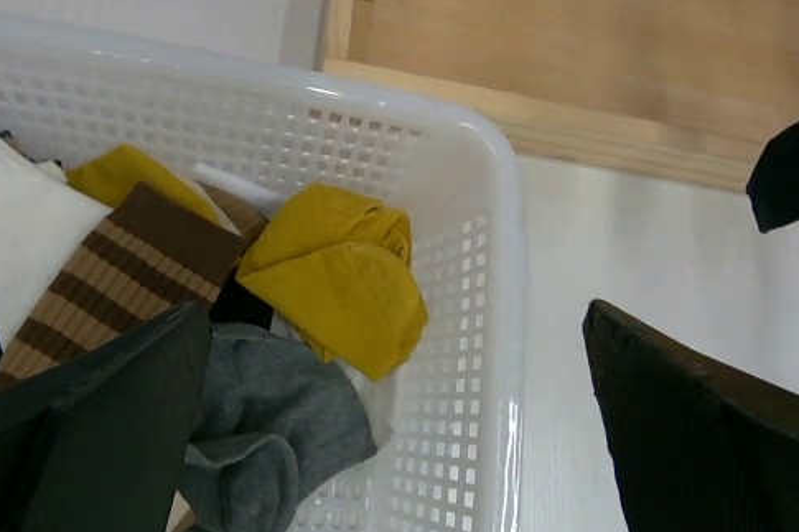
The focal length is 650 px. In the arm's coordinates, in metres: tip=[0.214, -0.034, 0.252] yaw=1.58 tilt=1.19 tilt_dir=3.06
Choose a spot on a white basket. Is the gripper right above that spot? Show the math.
White basket: at (501, 251)
Where the gripper would land: (302, 388)
Gap right in the picture ≈ 0.086 m
Gap up in the picture ≈ 0.061 m
Picture right, in the arm's axes = (cos(yaw), sin(yaw)) = (cos(1.58), sin(1.58)) = (-0.009, 1.000)
Picture up, in the arm's axes = (-sin(yaw), cos(yaw)) = (-1.000, -0.009)
Move = gap right × picture right + gap up × picture up = 0.086 × (-0.009, 1.000) + 0.061 × (-1.000, -0.009) = (-0.062, 0.085) m
Target = tip + move = (0.214, -0.034) + (-0.062, 0.085) = (0.152, 0.051) m
Distance to move = √((-0.062)² + 0.085²) = 0.105 m
Lined up (within 0.02 m)? 0.105 ≥ 0.02, so no
